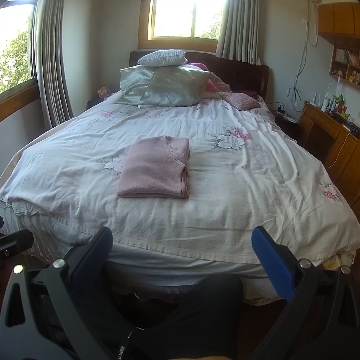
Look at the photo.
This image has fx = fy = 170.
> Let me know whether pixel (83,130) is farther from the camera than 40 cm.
Yes.
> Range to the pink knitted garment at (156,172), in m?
About 0.537 m.
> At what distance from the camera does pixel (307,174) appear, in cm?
About 63.7 cm.
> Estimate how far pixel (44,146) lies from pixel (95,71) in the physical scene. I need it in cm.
About 189.2 cm.
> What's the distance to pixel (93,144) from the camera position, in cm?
About 72.3 cm.
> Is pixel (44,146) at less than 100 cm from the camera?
Yes.
